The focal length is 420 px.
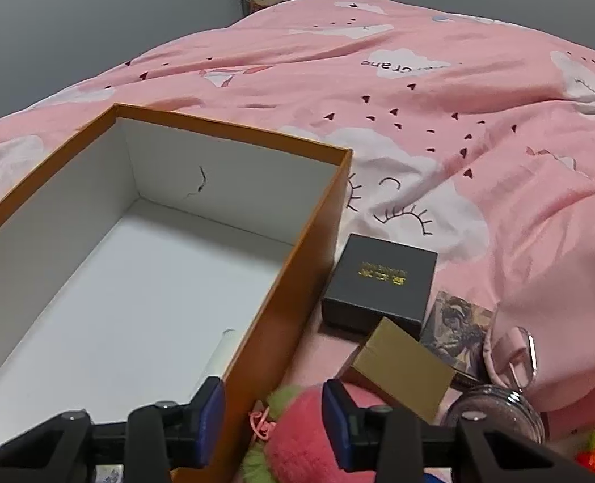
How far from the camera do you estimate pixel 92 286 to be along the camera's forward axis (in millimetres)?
348

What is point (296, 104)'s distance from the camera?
0.48 m

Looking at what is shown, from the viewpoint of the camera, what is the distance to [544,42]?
673mm

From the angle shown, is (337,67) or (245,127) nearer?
(245,127)

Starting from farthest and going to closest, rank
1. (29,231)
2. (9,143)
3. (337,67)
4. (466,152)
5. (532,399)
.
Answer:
(337,67) > (466,152) > (9,143) > (29,231) > (532,399)

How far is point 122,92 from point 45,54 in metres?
1.09

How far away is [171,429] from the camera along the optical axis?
0.09 meters

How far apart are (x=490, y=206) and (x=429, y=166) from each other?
0.251 feet

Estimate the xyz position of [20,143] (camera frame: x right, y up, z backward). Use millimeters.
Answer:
(-294, 114, -380)

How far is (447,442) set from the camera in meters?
0.08

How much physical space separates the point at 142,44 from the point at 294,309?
5.892ft

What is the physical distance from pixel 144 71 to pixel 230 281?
0.50 metres

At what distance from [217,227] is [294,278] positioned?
17.9 cm

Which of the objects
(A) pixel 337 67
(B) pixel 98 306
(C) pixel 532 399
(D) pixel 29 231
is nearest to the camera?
(C) pixel 532 399

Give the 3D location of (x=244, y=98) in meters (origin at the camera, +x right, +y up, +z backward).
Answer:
(-0.069, 0.192, -0.543)

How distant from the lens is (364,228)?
40.3 cm

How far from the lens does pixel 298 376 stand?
29.5cm

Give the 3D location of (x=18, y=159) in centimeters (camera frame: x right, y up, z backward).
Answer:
(-28.1, 9.2, -36.2)

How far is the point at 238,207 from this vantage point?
0.38 m

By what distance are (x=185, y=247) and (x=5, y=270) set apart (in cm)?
16.5

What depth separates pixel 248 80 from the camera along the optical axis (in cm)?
60.0

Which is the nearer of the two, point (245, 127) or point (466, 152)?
point (245, 127)

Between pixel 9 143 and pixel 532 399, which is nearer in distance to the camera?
pixel 532 399
